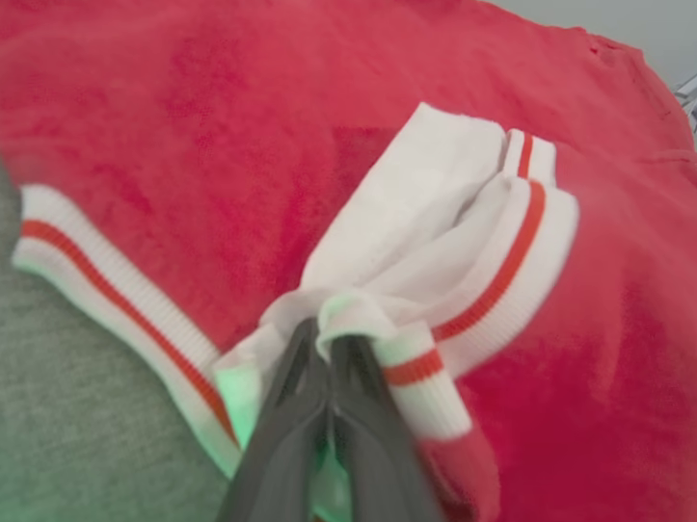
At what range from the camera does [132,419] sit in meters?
0.086

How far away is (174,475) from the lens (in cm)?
8.6

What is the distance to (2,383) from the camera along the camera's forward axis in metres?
0.079

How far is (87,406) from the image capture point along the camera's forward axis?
3.27 inches

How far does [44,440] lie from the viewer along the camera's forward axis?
7.8 cm

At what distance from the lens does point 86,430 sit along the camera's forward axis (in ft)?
0.268

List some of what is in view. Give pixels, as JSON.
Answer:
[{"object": "garment", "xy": [222, 112]}]

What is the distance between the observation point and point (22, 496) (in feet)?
0.241

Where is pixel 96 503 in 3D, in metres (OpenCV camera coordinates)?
(-0.043, 0.041, 0.078)

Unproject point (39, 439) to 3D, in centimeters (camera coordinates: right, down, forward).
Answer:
(-5.3, 3.0, 7.8)

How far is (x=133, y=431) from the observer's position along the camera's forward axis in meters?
0.085
